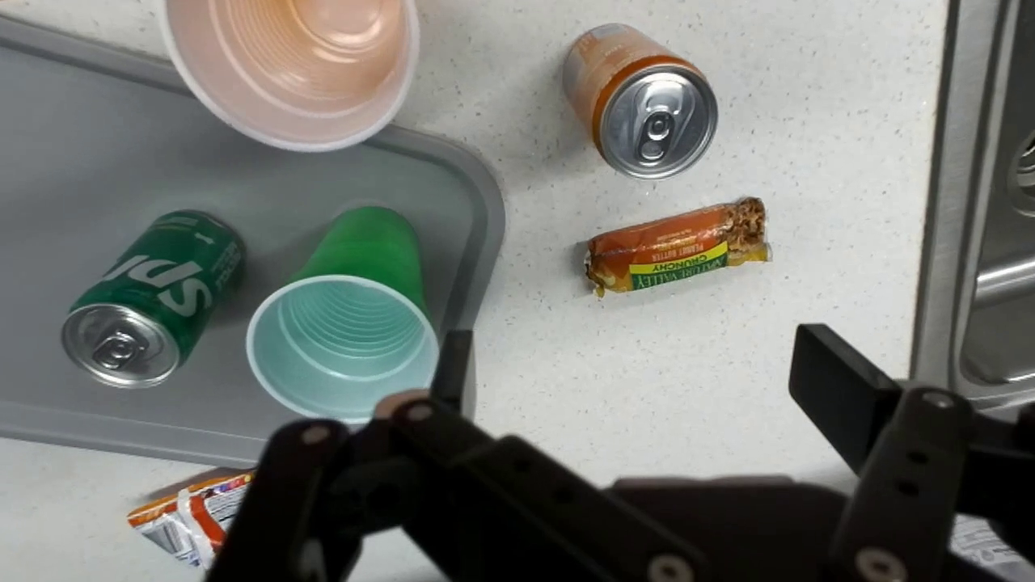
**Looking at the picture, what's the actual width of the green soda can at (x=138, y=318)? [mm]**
around 57 mm

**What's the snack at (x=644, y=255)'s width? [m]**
around 0.042 m

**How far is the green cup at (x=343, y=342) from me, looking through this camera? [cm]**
around 35.2 cm

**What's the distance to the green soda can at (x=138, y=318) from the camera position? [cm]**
around 28.9 cm

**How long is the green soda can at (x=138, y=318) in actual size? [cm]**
around 11.1 cm

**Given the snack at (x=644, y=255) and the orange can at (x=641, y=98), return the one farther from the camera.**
the snack

